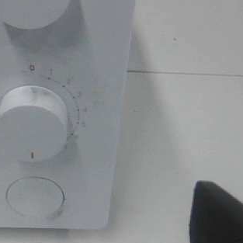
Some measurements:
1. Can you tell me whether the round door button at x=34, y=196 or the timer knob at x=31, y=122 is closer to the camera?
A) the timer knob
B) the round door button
A)
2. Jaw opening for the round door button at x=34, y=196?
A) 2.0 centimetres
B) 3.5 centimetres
B)
